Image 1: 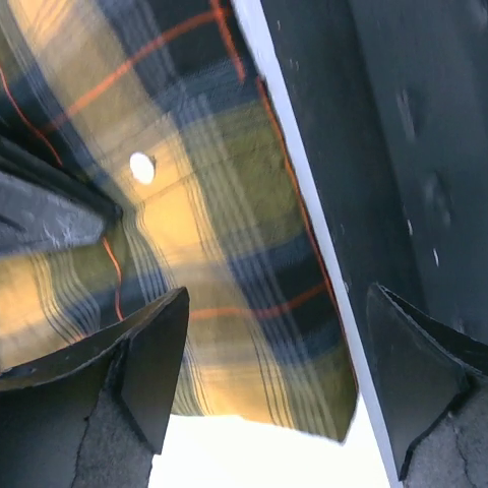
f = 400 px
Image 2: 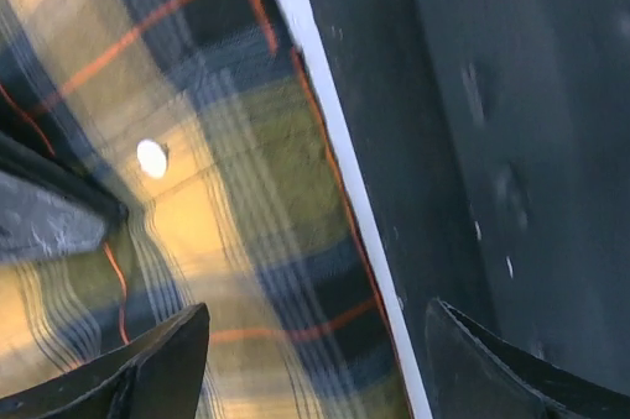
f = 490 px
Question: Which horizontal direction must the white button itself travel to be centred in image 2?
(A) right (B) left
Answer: A

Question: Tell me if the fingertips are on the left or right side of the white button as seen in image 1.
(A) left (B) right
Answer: B

